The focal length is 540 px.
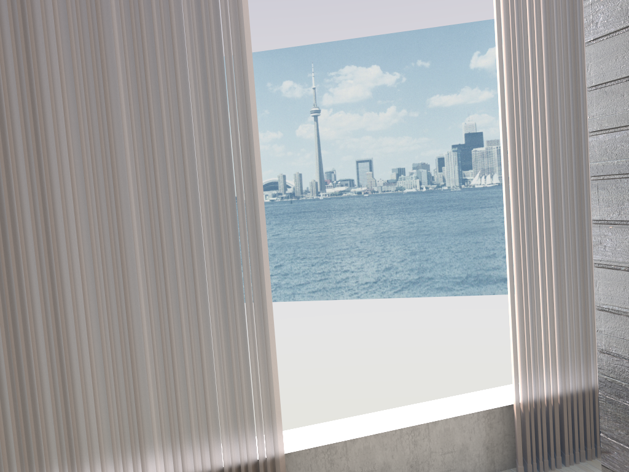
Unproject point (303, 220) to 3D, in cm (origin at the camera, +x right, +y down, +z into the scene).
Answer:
(-66, -88, 3186)

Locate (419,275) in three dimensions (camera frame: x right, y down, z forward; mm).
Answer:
(5897, 2231, 30671)

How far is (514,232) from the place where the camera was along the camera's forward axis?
6.82 ft

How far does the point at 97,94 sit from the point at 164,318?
695mm

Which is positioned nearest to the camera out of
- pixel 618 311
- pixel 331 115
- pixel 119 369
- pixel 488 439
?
pixel 618 311

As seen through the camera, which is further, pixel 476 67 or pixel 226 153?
pixel 476 67

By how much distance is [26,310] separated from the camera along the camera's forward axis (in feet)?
5.17

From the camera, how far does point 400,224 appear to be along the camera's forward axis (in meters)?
30.6

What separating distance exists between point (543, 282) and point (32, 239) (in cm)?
179

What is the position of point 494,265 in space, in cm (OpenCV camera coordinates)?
(984, 163, 2975)

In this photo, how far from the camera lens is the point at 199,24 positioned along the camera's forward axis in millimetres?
1692

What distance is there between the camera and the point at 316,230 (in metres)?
31.7

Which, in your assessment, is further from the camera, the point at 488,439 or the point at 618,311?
the point at 488,439

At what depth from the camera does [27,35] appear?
1.54 meters

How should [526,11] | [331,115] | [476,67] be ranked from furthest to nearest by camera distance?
[331,115] > [476,67] > [526,11]

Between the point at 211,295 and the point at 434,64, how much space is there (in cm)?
3016

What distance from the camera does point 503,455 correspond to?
7.12 ft

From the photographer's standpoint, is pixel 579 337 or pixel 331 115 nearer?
pixel 579 337

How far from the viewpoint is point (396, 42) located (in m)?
29.9

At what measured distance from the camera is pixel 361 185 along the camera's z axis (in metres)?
30.9

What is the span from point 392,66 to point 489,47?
5.12 metres

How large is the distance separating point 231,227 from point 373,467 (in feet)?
3.40

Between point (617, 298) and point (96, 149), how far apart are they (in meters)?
1.55
